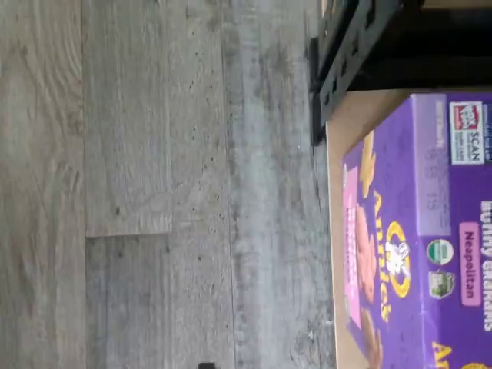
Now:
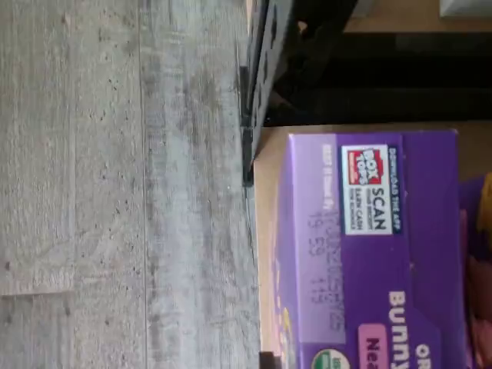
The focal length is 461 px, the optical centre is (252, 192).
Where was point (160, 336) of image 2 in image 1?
[242, 270]
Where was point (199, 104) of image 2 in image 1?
[273, 72]
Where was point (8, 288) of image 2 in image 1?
[118, 229]
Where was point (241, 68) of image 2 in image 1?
[310, 39]
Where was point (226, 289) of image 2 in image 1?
[297, 233]
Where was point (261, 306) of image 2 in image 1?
[333, 244]
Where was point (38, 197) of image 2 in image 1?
[140, 155]
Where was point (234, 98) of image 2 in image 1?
[304, 66]
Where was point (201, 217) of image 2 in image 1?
[275, 172]
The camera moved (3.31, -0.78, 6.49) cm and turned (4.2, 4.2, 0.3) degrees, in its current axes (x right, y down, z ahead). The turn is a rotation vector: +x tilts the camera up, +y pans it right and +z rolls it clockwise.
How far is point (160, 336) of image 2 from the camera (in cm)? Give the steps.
Same point in image 1: (242, 270)
Lens distortion: small
Without the rotation = (242, 270) rotated by (-4.2, -4.2, -0.3) degrees = (208, 306)
Parallax in x = 208 − 160 = 48 px
Pixels from centre = 208 − 252 = -44 px
Depth = (focal length × move right − pixels from centre × move ahead) ÷ parallax = (461 × 3.31 − (-44) × 6.49) ÷ 48 = (1525.91 − (-285.56)) ÷ 48 = 1811.47 ÷ 48 = 37.7 cm
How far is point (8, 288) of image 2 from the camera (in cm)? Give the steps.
Same point in image 1: (118, 229)
Lens distortion: small
Without the rotation = (118, 229) rotated by (-4.2, -4.2, -0.3) degrees = (79, 265)
Parallax in x = 79 − 8 = 71 px
Pixels from centre = 79 − 252 = -173 px
Depth = (focal length × move right − pixels from centre × move ahead) ÷ parallax = (461 × 3.31 − (-173) × 6.49) ÷ 71 = (1525.91 − (-1122.77)) ÷ 71 = 2648.68 ÷ 71 = 37.3 cm
